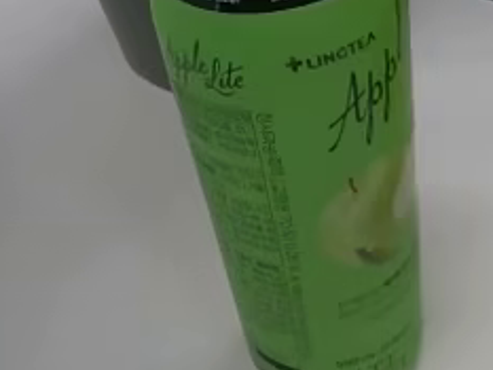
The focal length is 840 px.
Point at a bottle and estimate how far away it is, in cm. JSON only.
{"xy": [282, 26], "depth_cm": 17.8}
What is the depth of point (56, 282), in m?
0.341
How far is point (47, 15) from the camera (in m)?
0.493
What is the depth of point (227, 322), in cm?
32.0
